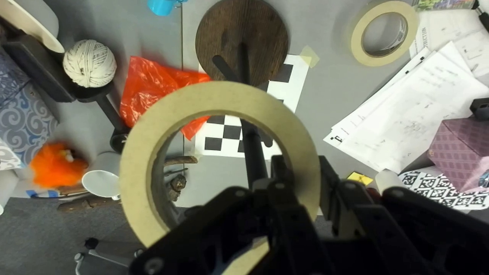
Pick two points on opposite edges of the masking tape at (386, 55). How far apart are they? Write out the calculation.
Actual size ≈ 11.6 cm
Edge pixels: (352, 28), (414, 38)
Size in the image = √((414 - 352)² + (38 - 28)²) = 63 px
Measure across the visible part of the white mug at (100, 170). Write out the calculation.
Actual size ≈ 10.2 cm
Edge pixels: (100, 196), (101, 153)
Size in the image = √((101 - 100)² + (196 - 153)²) = 43 px
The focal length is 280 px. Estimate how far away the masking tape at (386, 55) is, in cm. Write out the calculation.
Depth = focal length × actual size / size in the image = 280 × 11.6 / 63 = 51.6 cm
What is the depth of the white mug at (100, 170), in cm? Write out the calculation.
Depth = focal length × actual size / size in the image = 280 × 10.2 / 43 = 66.4 cm
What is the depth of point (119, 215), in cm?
203.0
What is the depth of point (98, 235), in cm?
217.2
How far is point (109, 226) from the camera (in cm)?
210.3
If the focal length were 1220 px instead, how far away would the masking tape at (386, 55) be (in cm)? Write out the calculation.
Depth = focal length × actual size / size in the image = 1220 × 11.6 / 63 = 224.6 cm
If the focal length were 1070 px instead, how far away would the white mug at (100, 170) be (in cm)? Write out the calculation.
Depth = focal length × actual size / size in the image = 1070 × 10.2 / 43 = 253.8 cm
